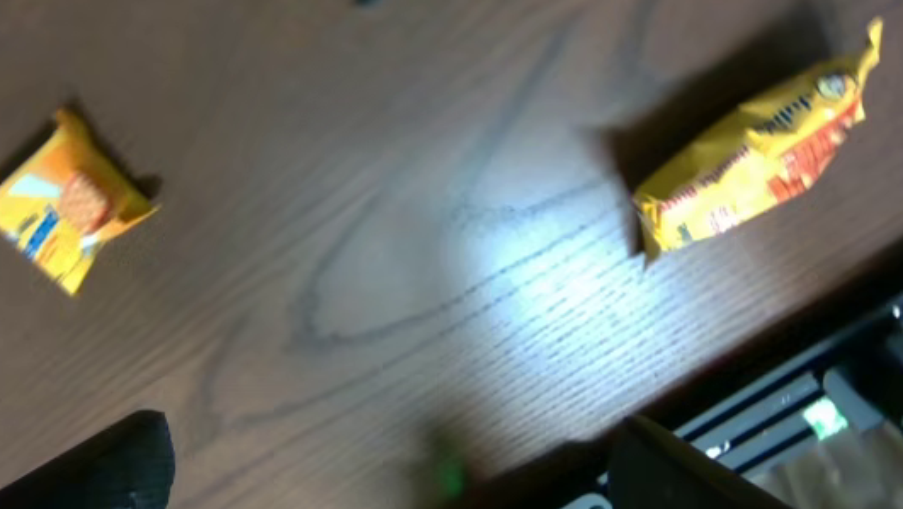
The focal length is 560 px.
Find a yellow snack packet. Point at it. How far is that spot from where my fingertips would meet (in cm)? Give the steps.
Where the fingertips would meet: pixel (381, 441), depth ≈ 9.5 cm
Yellow snack packet: pixel (67, 203), depth ≈ 24.8 cm
Ahead = object depth − fingertip depth = 24.8 − 9.5 = 15.3 cm
Right of the fingertips ≈ -14.4 cm
Down from the fingertips ≈ -5.3 cm
Total distance = √(ahead² + right² + down²) = √(15.3² + (-14.4)² + (-5.3)²) = 21.7 cm
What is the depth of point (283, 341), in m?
0.307
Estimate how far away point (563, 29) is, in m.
0.241
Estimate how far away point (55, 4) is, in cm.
24.1
